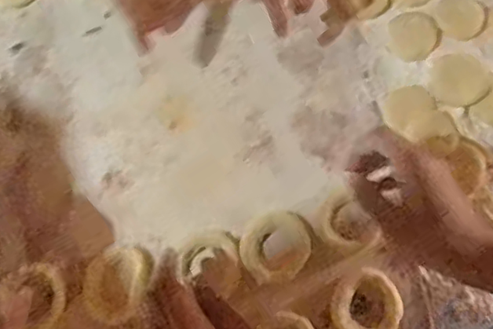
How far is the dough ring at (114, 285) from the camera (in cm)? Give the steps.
Edges: (116, 246), (116, 324)
True size ~ 7.8 cm
Size in the image = 324 - 246 = 78 px
Focal length ~ 590 px
Distance = focal length * true size / size in the image = 590 * 7.8 / 78 = 59.0 cm
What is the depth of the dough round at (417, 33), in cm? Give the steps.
Edges: (387, 33), (440, 33)
True size ~ 5.7 cm
Size in the image = 440 - 387 = 53 px
Distance = focal length * true size / size in the image = 590 * 5.7 / 53 = 63.5 cm
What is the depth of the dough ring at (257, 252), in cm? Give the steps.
Edges: (275, 211), (275, 282)
True size ~ 7.1 cm
Size in the image = 282 - 211 = 71 px
Distance = focal length * true size / size in the image = 590 * 7.1 / 71 = 59.0 cm
